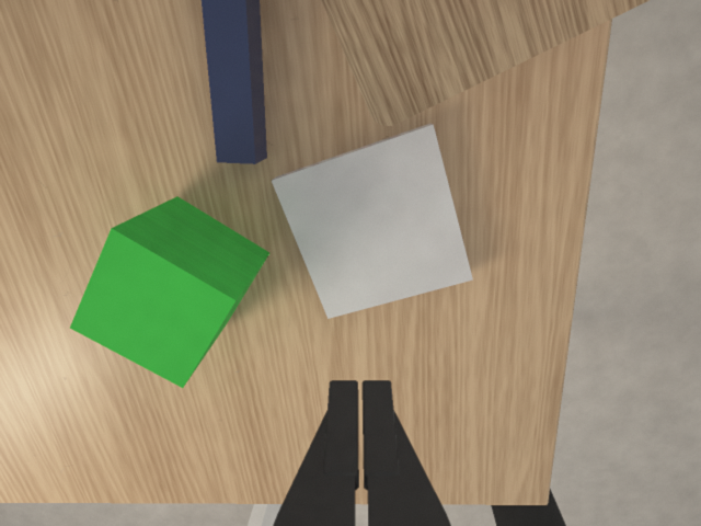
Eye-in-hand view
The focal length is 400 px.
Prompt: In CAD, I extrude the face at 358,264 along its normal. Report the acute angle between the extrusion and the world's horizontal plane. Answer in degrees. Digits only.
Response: 90

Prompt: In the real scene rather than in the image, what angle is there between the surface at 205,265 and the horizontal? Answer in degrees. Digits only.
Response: 90

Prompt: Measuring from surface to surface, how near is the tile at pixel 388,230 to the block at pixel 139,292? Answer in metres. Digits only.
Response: 0.02

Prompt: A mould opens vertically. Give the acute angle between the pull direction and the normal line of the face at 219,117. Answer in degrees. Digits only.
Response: 0

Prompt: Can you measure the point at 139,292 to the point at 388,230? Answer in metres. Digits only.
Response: 0.11

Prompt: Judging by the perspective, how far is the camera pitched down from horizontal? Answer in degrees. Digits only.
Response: 67

